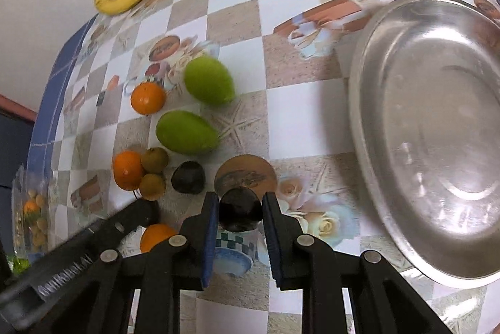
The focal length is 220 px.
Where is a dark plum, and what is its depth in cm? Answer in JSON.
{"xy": [240, 209], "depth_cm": 11.8}
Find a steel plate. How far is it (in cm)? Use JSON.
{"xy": [378, 146], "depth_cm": 13.7}
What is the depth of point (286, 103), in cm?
18.0
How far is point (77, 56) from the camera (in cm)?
42.6
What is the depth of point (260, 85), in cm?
19.4
